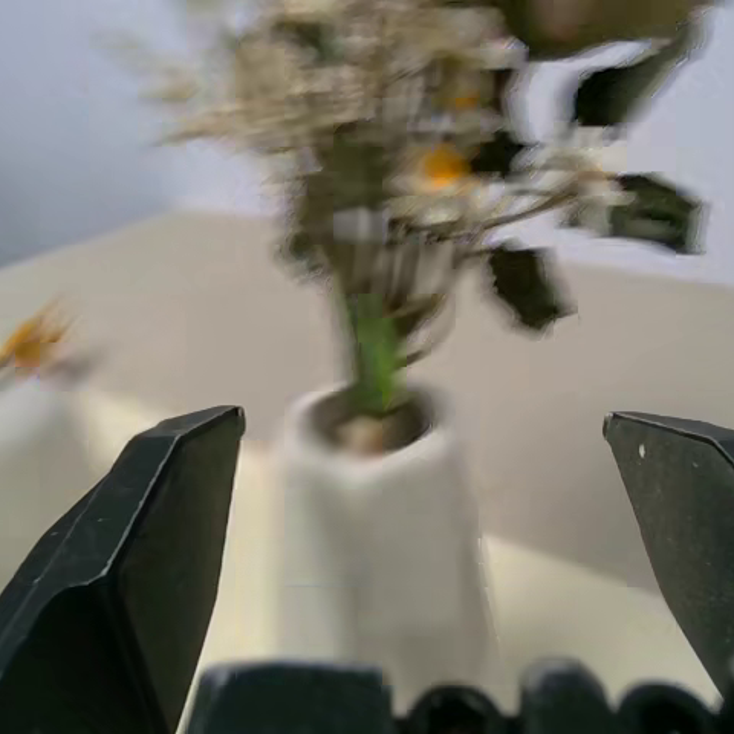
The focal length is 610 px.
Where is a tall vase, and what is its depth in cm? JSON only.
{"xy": [384, 589], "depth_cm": 14.4}
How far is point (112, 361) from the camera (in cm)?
48.8
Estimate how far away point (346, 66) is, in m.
0.11
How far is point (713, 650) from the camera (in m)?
0.08
